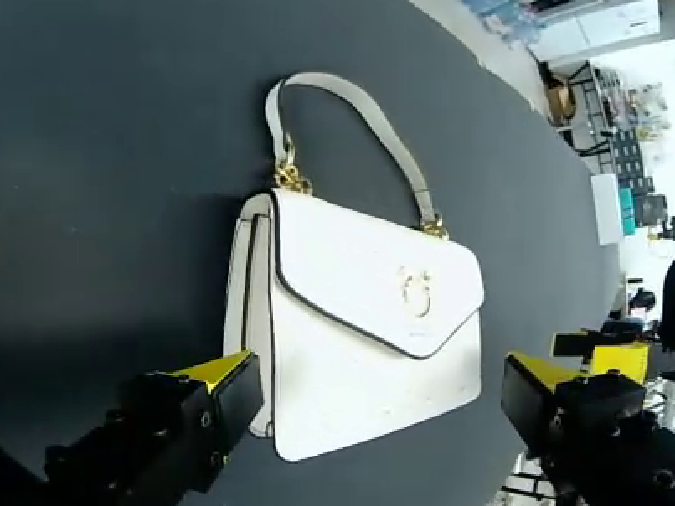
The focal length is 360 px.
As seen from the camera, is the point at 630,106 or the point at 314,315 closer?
the point at 314,315

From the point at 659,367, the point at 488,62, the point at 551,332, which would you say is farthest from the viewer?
the point at 488,62

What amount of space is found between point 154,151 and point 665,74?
6.622 meters

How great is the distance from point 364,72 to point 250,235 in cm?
20.0

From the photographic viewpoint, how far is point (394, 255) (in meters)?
0.217

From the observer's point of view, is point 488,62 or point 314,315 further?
point 488,62

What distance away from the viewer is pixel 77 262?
145 mm

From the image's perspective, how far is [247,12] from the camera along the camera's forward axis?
0.214 m

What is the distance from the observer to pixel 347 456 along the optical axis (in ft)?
0.813

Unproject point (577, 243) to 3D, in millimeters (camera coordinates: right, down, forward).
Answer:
(683, -20, 851)

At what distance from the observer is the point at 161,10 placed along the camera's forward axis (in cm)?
17.1

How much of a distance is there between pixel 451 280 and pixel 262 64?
211 millimetres

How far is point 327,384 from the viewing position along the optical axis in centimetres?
16.9

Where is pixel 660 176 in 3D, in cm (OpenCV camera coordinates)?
(485.9, -111.4, 361.2)

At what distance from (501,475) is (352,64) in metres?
0.594

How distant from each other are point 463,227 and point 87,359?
0.374 m

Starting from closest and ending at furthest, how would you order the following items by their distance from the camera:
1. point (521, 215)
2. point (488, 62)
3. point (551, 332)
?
point (521, 215) → point (551, 332) → point (488, 62)

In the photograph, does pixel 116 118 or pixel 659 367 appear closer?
pixel 116 118

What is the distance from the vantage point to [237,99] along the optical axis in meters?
0.211

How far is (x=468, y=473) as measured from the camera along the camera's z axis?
366 mm

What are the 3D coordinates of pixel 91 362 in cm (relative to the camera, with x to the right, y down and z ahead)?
(-12.8, 5.7, 14.4)

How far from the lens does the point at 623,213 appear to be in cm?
171.9

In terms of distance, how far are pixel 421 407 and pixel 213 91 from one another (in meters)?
0.246
